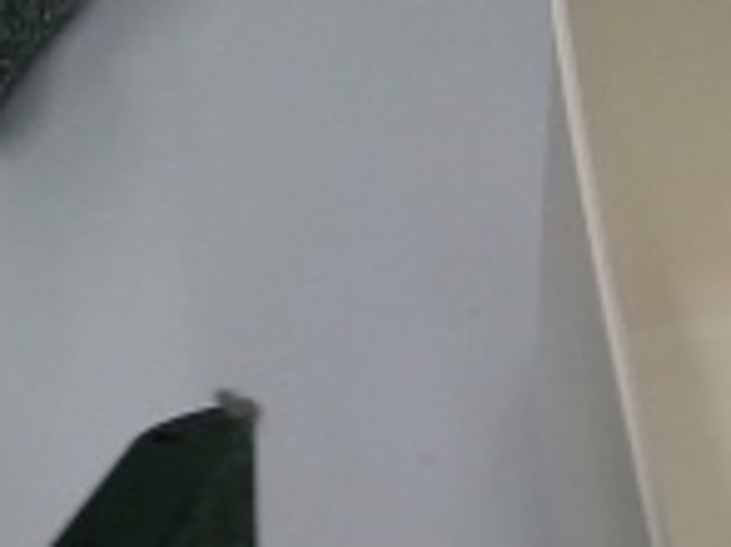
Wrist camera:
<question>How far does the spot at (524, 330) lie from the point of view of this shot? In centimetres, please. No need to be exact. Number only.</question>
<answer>29</answer>
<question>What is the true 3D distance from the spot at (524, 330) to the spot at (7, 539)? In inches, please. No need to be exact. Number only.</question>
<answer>6</answer>
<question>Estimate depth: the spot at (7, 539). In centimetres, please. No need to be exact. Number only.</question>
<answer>27</answer>
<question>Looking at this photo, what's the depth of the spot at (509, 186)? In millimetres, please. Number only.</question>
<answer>310</answer>
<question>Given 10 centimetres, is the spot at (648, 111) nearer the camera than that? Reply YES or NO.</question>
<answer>NO</answer>
